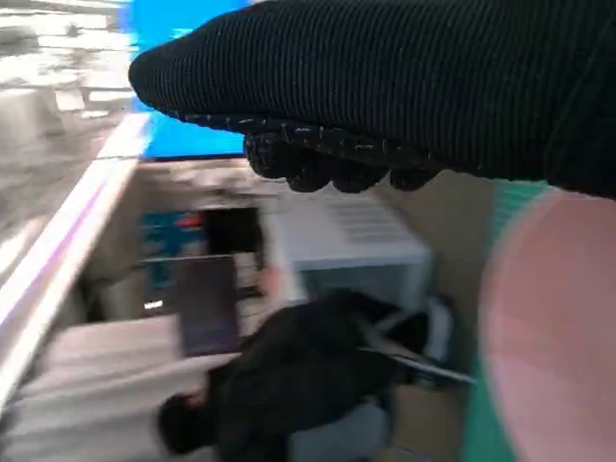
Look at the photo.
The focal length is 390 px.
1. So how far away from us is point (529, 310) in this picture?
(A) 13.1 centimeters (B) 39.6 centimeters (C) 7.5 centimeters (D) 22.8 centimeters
(D)
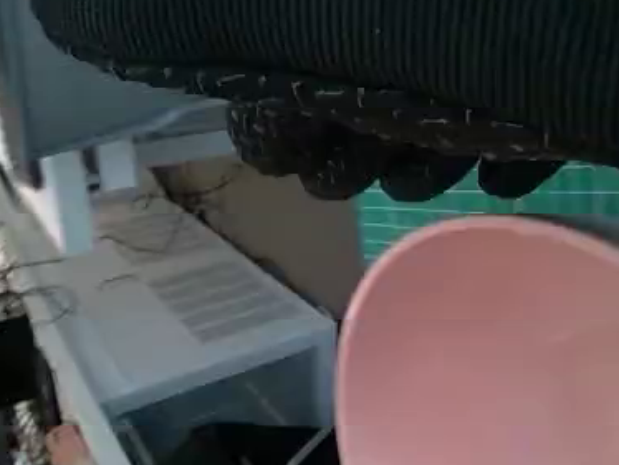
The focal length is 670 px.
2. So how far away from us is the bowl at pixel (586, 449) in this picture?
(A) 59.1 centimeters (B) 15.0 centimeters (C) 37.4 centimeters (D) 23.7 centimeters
(B)
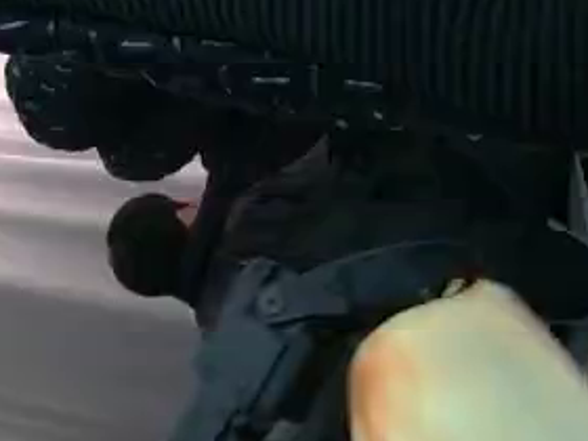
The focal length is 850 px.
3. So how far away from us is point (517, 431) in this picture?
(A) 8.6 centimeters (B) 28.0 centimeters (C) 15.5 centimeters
(C)
